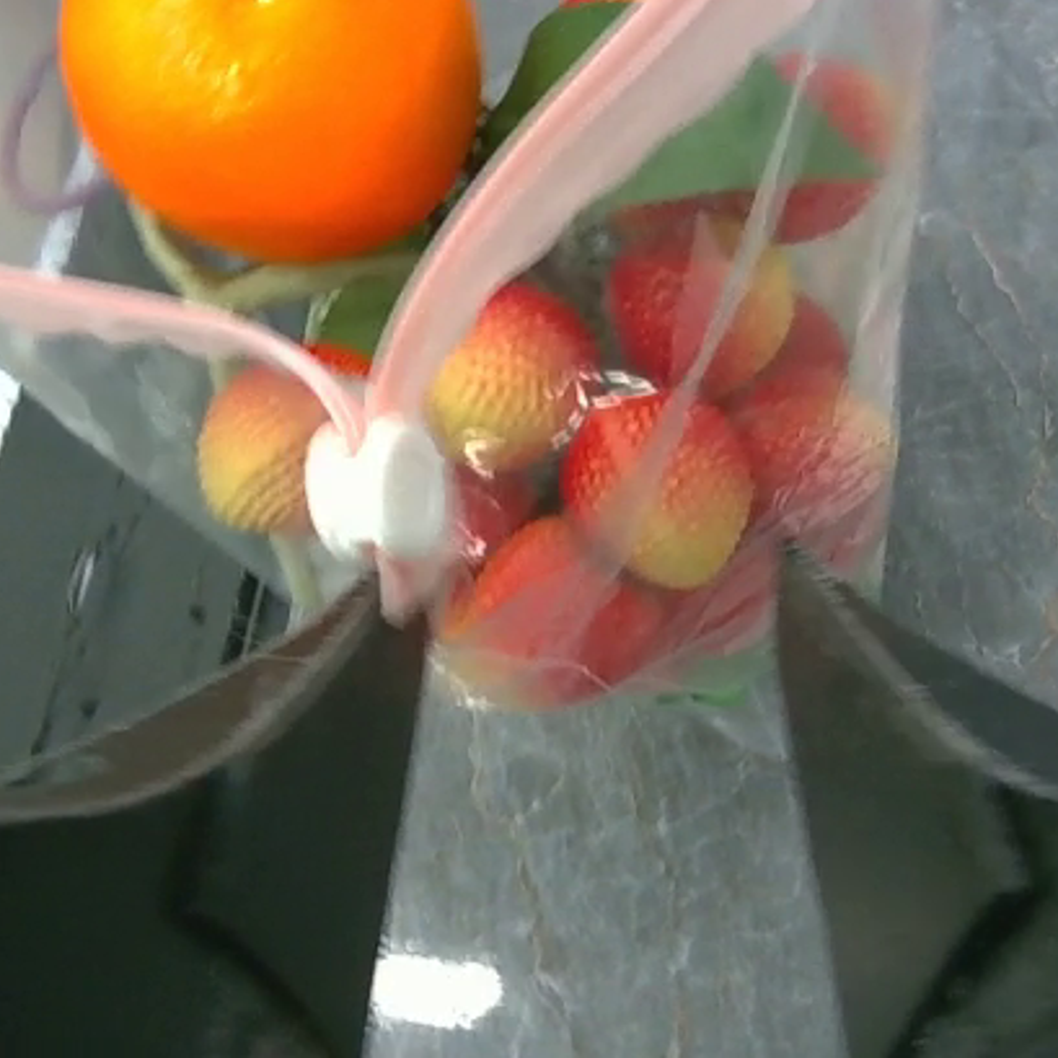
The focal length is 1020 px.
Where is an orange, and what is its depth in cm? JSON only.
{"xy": [272, 63], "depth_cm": 16.6}
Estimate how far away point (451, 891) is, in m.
0.361
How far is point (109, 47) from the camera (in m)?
0.168
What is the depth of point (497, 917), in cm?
35.8
